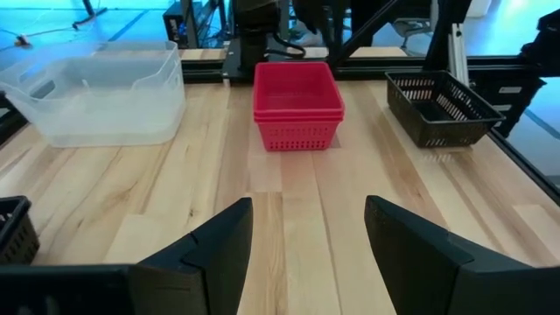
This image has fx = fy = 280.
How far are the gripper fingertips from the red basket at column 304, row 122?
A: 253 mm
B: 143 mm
A
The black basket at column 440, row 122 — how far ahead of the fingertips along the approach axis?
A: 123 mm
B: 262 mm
B
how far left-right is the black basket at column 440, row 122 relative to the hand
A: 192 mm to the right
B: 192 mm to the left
A
